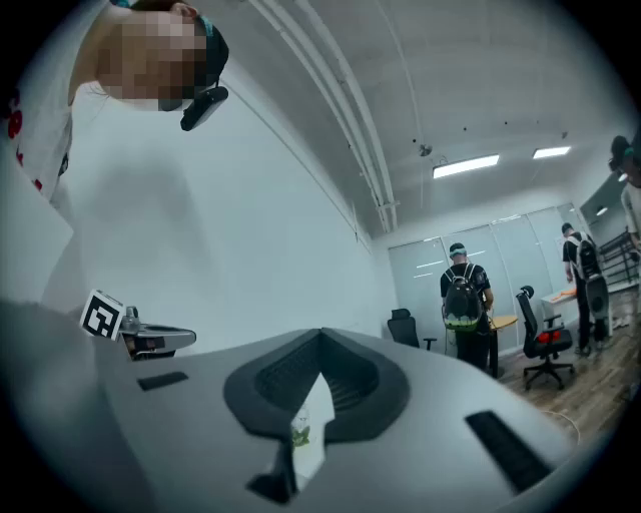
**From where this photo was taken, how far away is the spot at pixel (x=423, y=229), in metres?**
2.610

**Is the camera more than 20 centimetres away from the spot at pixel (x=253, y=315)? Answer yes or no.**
yes

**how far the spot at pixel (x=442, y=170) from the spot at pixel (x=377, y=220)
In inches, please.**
65.7

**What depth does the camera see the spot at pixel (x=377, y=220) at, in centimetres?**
315.0

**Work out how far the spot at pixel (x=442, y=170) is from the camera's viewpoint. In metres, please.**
1.597

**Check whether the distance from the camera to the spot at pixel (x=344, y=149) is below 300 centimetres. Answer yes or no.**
yes

